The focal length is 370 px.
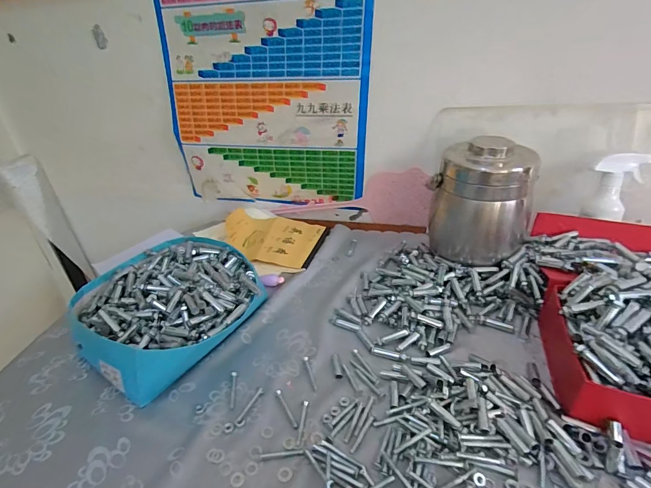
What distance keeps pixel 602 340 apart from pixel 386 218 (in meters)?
0.504

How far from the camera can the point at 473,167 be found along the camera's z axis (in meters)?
0.649

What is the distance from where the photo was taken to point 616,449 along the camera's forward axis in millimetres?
421

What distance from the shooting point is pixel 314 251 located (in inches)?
31.48

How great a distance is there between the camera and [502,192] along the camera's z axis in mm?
653

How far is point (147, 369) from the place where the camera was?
18.45 inches

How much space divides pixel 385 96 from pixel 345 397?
1.906ft

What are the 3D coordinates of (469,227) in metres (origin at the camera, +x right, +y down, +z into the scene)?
(0.252, -0.029, 0.685)

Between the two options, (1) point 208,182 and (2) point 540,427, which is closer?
(2) point 540,427

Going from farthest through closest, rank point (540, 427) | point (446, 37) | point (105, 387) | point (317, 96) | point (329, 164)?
1. point (329, 164)
2. point (317, 96)
3. point (446, 37)
4. point (105, 387)
5. point (540, 427)

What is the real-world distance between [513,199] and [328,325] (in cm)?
37.2

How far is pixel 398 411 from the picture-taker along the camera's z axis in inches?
18.85

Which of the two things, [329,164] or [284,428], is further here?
[329,164]

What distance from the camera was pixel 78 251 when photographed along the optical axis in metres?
1.213

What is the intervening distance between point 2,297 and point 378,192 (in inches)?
44.94

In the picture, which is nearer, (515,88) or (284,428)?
(284,428)

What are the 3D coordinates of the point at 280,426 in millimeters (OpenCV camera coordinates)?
(-60, 235, 468)

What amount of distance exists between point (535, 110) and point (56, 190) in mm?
1335

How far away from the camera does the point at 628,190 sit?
795 millimetres

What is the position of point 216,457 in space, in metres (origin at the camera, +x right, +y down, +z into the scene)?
(-0.133, 0.259, 0.433)

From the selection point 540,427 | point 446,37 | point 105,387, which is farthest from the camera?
point 446,37

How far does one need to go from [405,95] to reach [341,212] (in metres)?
0.308

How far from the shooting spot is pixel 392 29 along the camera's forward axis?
0.708m
